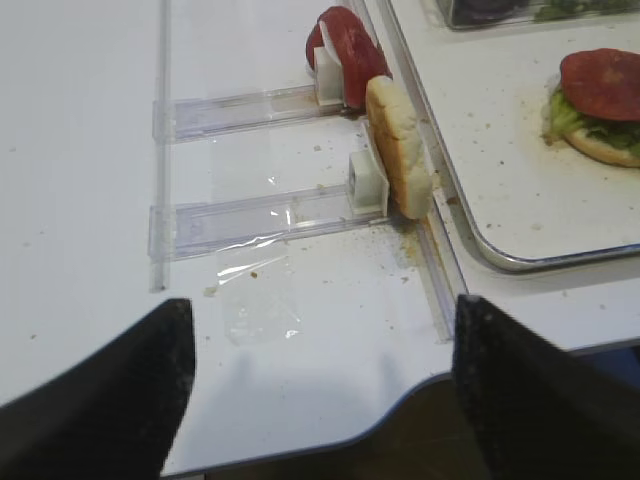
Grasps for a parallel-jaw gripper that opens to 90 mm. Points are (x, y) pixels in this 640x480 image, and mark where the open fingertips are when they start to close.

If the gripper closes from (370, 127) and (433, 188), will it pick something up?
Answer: No

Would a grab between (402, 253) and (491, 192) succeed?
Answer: No

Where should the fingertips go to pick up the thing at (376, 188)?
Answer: [[340, 137], [447, 144]]

